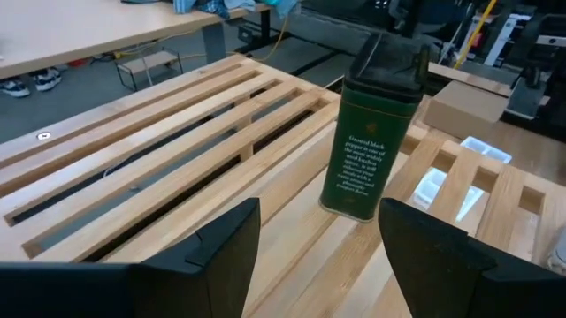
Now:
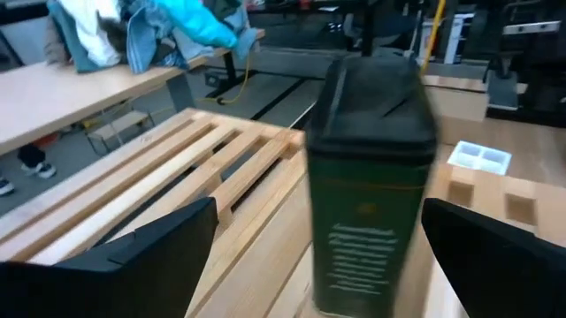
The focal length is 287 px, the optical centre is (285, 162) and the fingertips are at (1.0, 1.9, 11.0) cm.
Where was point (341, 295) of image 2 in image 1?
[342, 193]
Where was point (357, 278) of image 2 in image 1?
[355, 180]
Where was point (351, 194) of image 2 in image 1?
[365, 116]
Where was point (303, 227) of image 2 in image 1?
[321, 156]
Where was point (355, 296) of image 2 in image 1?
[350, 195]
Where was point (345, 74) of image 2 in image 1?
[377, 44]
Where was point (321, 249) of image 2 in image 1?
[338, 154]
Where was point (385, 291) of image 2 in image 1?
[370, 193]
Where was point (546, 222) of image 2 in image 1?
[500, 190]
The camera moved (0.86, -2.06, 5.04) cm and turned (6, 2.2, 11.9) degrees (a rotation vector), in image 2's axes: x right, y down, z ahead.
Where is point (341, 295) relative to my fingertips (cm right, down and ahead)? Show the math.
In image 1: (342, 193)
Lens distortion: small
Without the rotation = (342, 193) rotated by (-6, -2.2, -11.9) degrees = (340, 212)
Disparity in y = 212 - 295 = -83 px
Pixels from centre = 212 - 162 = 50 px
Depth = (focal length * move down - pixels from centre * move ahead) / disparity = (287 * (-2.06) - 50 * 5.04) / (-83) = (-591.22 - 252) / (-83) = -843.22 / (-83) = 10.2 cm
Right of the camera = (x - centre x) * depth / focal length = (341 - 285) * 10.2 / 287 = 2.0 cm
Down from the camera = (y - centre y) * depth / focal length = (295 - 162) * 10.2 / 287 = 4.7 cm
From the fingertips = (right, down, depth) - fingertips = (2.0, 4.7, 10.2) - (1.0, 1.9, 11.0) = (1.0, 2.8, -0.8) cm
If I closed now, would that point be between the fingertips? no
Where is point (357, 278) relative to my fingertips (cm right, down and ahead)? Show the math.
In image 1: (355, 180)
Lens distortion: small
Without the rotation = (355, 180) rotated by (-6, -2.2, -11.9) degrees = (349, 196)
Disparity in y = 196 - 278 = -82 px
Pixels from centre = 196 - 162 = 34 px
Depth = (focal length * move down - pixels from centre * move ahead) / disparity = (287 * (-2.06) - 34 * 5.04) / (-82) = (-591.22 - 171.36) / (-82) = -762.58 / (-82) = 9.3 cm
Right of the camera = (x - centre x) * depth / focal length = (357 - 285) * 9.3 / 287 = 2.3 cm
Down from the camera = (y - centre y) * depth / focal length = (278 - 162) * 9.3 / 287 = 3.8 cm
From the fingertips = (right, down, depth) - fingertips = (2.3, 3.8, 9.3) - (1.0, 1.9, 11.0) = (1.3, 1.9, -1.7) cm
If I closed now, would that point be between the fingertips? maybe
